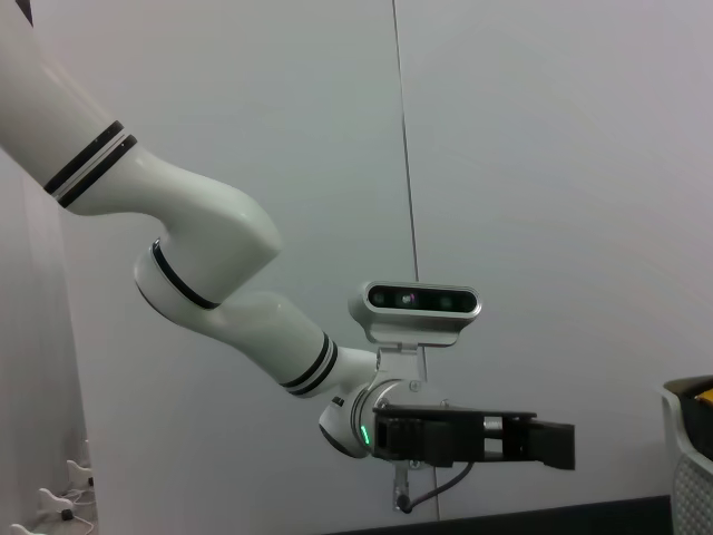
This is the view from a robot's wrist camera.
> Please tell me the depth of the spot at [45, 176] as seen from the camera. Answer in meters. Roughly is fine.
About 0.41 m from the camera.
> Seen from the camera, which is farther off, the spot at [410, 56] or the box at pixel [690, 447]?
Probably the spot at [410, 56].
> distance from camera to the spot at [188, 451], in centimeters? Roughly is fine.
The spot at [188, 451] sits about 79 cm away.
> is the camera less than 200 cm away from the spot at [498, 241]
Yes.
